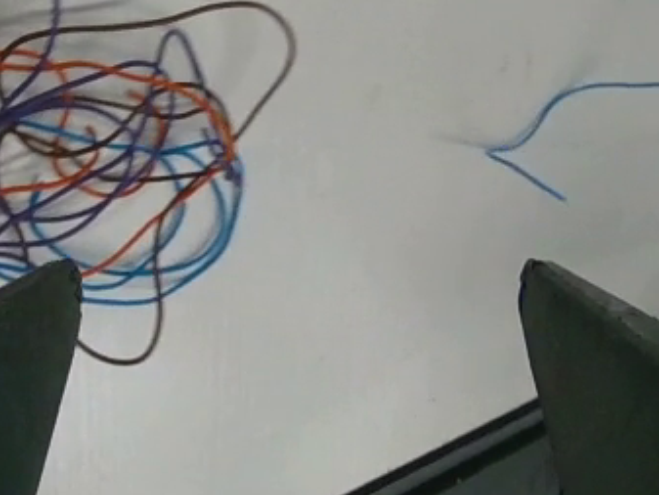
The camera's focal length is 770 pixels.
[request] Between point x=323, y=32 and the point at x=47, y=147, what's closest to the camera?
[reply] point at x=47, y=147
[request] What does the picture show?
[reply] A tangle of colourful wires lies on a pale surface, with a separate bent strand to the right and dark gripper fingers at the lower edges.
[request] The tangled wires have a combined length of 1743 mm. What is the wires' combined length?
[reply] The tangled wires have a combined length of 1743 mm.
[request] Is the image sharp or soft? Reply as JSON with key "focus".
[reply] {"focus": "soft"}
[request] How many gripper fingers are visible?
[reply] Two gripper fingers
